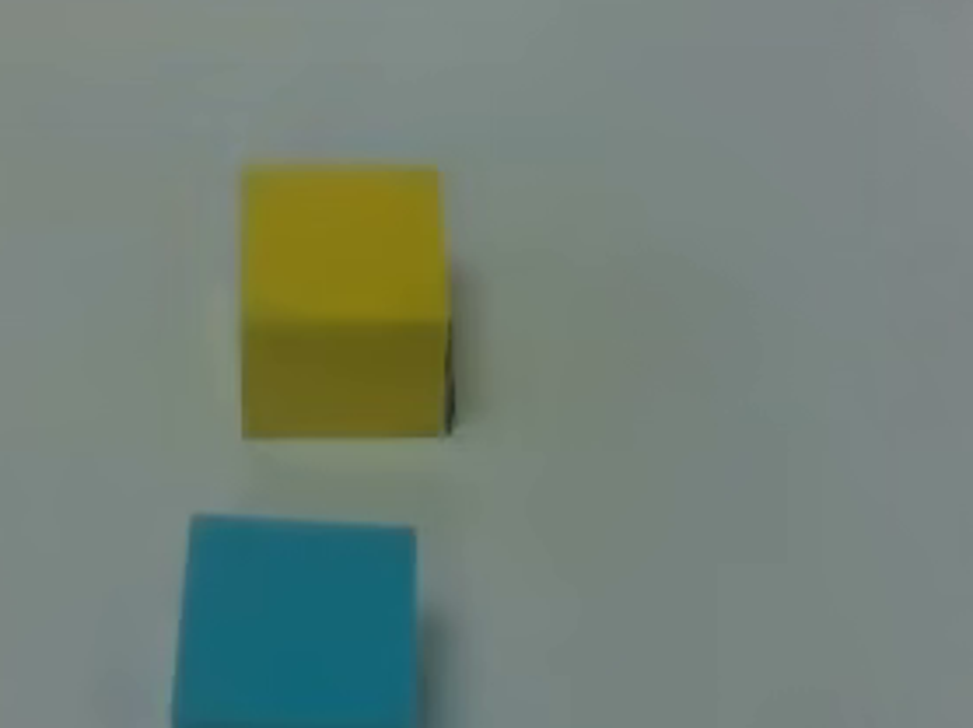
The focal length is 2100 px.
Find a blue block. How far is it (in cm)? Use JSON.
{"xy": [299, 642], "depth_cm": 36.3}
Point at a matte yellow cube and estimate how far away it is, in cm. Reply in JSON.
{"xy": [348, 264], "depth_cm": 41.2}
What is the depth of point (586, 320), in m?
0.457
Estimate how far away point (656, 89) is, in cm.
50.1
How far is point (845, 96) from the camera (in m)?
0.501
